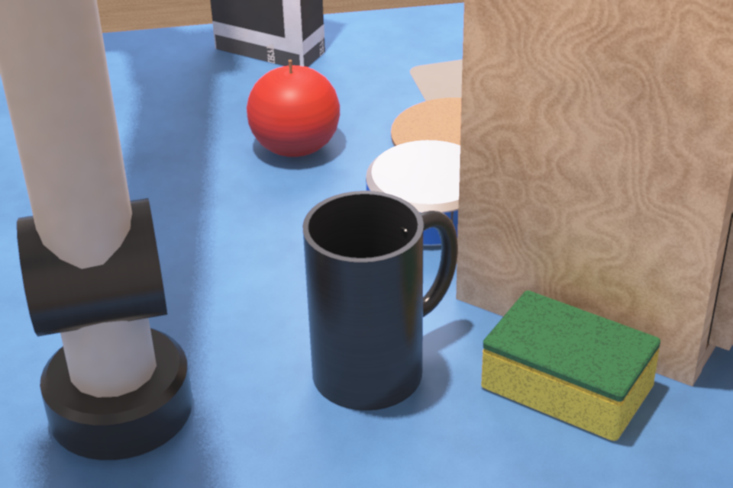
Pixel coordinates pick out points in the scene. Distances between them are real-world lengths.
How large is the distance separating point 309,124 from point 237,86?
5.70 inches

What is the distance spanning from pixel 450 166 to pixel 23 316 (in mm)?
295

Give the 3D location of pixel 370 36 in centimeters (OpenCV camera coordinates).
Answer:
(0.4, -17.9, 107.4)

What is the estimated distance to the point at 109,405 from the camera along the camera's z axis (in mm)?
669

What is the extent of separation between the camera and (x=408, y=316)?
2.236ft

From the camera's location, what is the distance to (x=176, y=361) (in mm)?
695

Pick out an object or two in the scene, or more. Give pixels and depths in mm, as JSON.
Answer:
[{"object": "mug", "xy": [370, 295], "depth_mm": 660}]

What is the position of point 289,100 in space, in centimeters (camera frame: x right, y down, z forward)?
(-5.5, -10.2, 88.2)

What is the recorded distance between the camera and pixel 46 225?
0.608 meters

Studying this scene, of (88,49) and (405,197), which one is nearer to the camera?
(88,49)

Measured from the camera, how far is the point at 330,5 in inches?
118.16

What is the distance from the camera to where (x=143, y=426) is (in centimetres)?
67.1

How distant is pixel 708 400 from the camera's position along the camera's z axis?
0.711 meters

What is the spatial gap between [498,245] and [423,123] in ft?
0.749

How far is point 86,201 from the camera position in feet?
1.953

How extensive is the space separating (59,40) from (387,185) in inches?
12.90

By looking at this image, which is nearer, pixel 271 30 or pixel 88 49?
pixel 88 49

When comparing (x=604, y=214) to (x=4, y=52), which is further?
(x=604, y=214)
